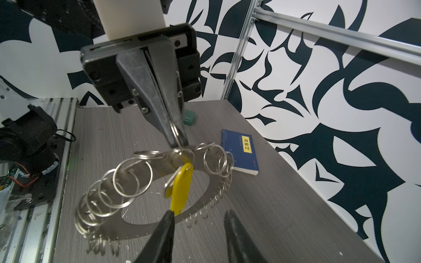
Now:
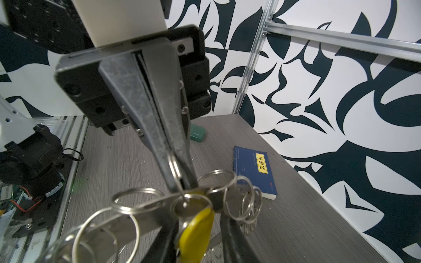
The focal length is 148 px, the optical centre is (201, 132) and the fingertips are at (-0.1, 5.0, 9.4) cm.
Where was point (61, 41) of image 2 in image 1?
[68, 22]
